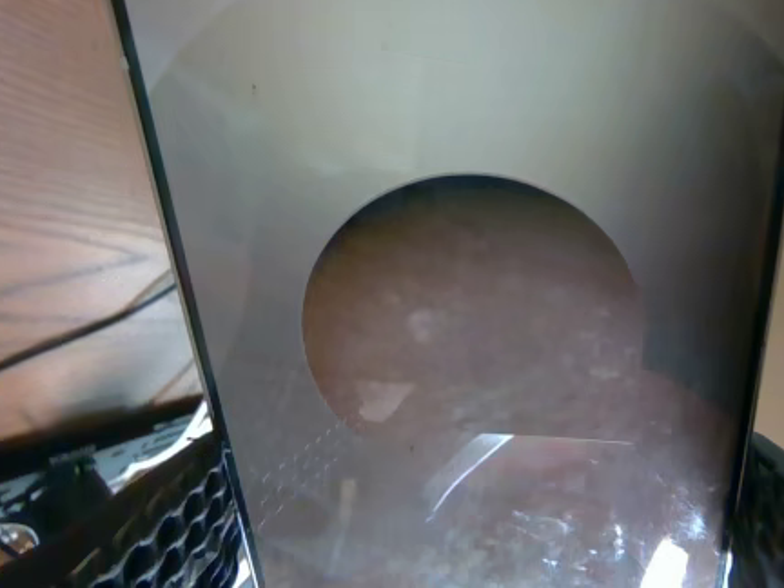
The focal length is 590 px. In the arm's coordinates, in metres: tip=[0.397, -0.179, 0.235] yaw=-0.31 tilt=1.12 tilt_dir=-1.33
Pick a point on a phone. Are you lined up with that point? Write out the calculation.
Phone: pixel (470, 118)
Going straight down, the gripper lands at: (466, 470)
Error right in the image ≈ 0.032 m
Error up in the image ≈ 0.035 m
Image right, in the arm's axes = (cos(yaw), sin(yaw)) = (cos(-0.31), sin(-0.31)) = (0.952, -0.305)
Image up, in the arm's axes = (-sin(yaw), cos(yaw)) = (0.305, 0.952)
Move = error right * image right + error up * image up = 0.032 * (0.952, -0.305) + 0.035 * (0.305, 0.952) = (0.041, 0.024) m
New position = tip + move = (0.397, -0.179) + (0.041, 0.024) = (0.438, -0.155) m
Distance to move = sqrt(0.041^2 + 0.024^2) = 0.048 m
Lined up (within 0.02 m)? 0.048 >= 0.02, so no
